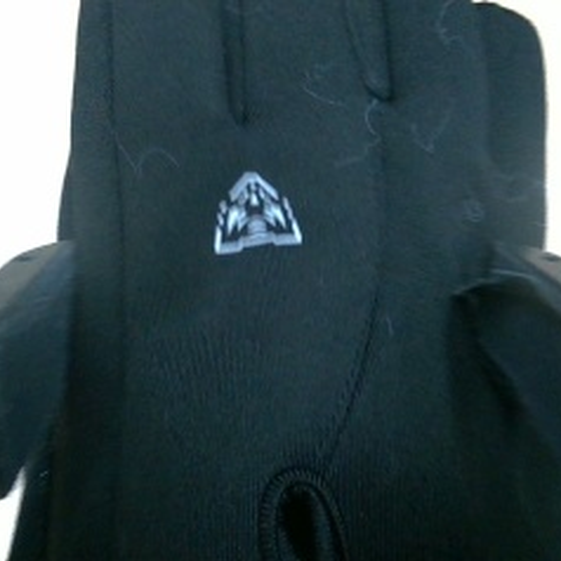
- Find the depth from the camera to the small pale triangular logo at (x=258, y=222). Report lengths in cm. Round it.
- 10 cm
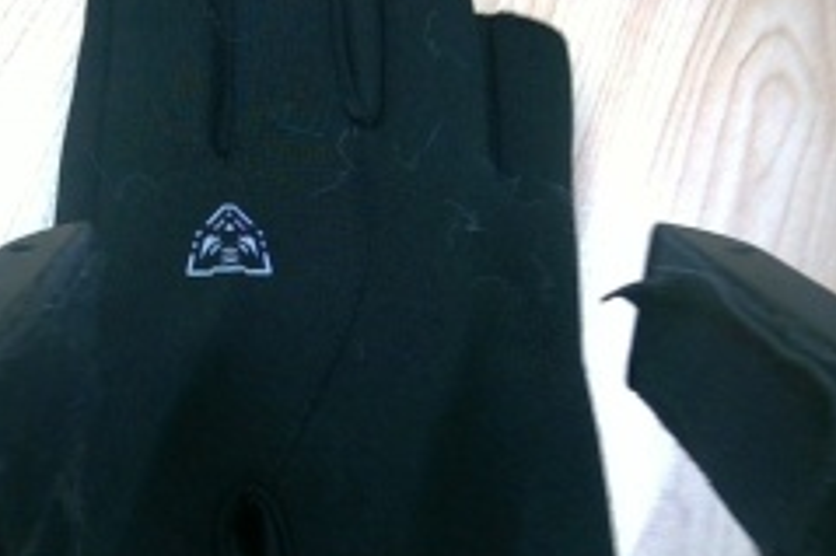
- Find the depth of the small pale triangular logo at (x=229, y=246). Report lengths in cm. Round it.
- 16 cm
